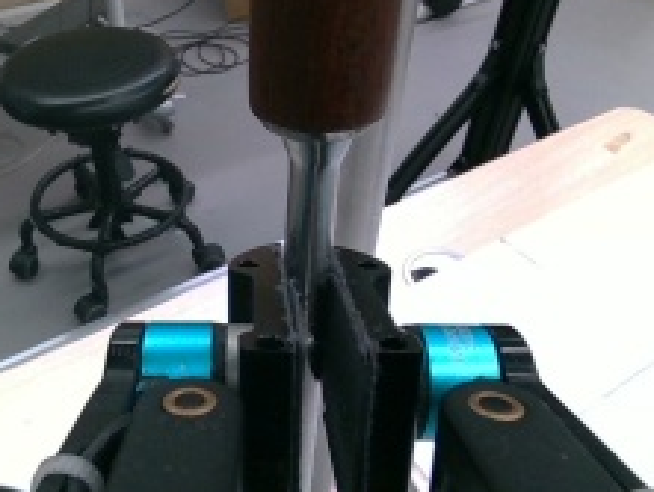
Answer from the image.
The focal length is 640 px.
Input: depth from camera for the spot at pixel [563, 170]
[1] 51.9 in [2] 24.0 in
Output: 2
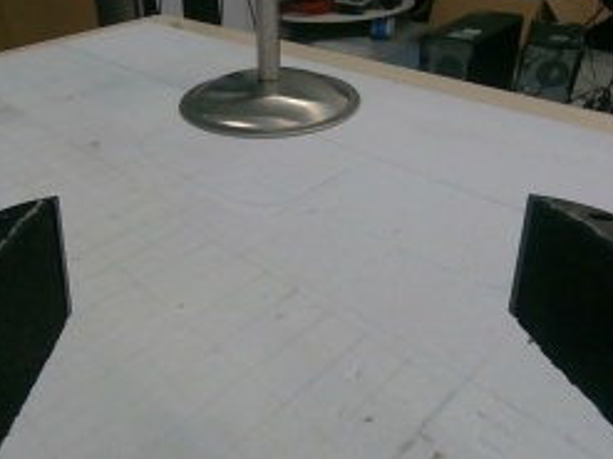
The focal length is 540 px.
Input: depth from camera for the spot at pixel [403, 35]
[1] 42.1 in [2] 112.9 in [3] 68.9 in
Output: 2
